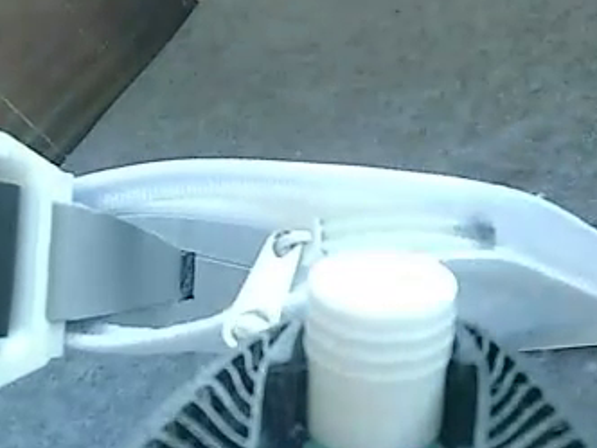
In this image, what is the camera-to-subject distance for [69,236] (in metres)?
0.171

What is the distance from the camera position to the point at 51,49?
749 mm

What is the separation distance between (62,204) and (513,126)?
0.301 metres

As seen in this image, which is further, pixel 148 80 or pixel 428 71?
pixel 148 80

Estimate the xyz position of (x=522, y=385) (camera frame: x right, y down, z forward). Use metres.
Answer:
(0.030, 0.022, 0.108)

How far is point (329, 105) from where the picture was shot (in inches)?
20.98

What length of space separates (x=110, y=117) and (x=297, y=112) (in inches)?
8.73

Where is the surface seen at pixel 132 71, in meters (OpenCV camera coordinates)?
(-0.152, -0.142, 0.777)

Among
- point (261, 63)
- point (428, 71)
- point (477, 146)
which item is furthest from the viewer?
point (261, 63)

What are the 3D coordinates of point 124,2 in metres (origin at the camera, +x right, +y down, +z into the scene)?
(-0.157, -0.202, 0.764)

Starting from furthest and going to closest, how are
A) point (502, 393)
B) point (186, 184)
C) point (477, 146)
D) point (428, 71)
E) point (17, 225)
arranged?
1. point (428, 71)
2. point (477, 146)
3. point (186, 184)
4. point (17, 225)
5. point (502, 393)

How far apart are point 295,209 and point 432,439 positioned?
95 mm

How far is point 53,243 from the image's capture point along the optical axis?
0.551 feet

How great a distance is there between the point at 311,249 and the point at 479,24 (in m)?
0.342

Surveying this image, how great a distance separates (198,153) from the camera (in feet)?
1.913

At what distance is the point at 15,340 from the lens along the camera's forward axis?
0.525 feet

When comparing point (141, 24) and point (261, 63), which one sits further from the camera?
point (141, 24)

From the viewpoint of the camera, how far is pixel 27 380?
1.690 ft

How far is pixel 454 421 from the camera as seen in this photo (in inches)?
4.72

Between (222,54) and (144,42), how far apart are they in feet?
0.487

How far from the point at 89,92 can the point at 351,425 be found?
2.267 feet

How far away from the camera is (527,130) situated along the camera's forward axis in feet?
1.353
